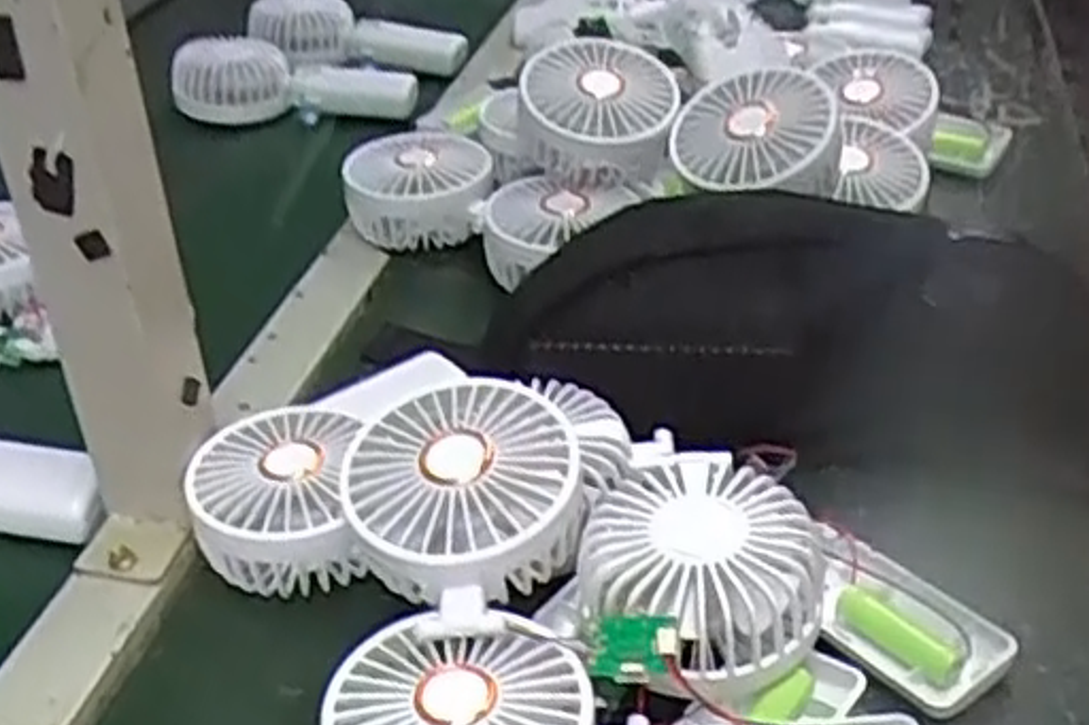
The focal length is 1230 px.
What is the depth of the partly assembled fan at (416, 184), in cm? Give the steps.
Opposite edges: (342, 187), (493, 187)
Real size ≈ 9.1 cm
Size in pixels = 493 - 342 = 151 px
Depth = focal length * real size / size in pixels = 1230 * 9.1 / 151 = 74.1 cm
